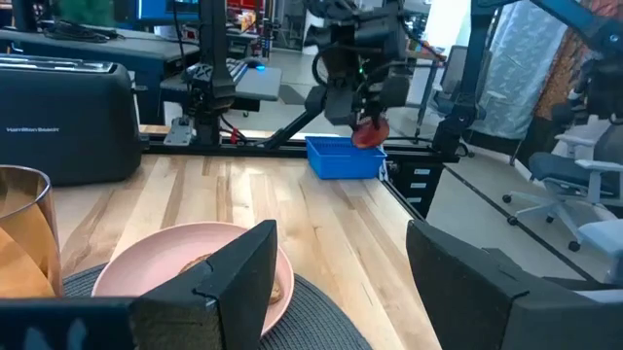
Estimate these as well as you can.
(1) Is the pink plate at (150, 262) closer to the camera than the amber tumbler at (29, 238)? Answer closer if so, farther if not. Answer in JSON.
Solution: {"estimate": "farther"}
(2) If the gripper were moved to the right, would it end up farther from the pink plate at (150, 262)? Answer in JSON.
Solution: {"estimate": true}
(3) Which direction should the gripper move sideways to line up with the amber tumbler at (29, 238)? Answer in JSON.
Solution: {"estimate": "left"}
(4) To move toward the pink plate at (150, 262), should the gripper go up or down in the image? Answer in JSON.
Solution: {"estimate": "down"}
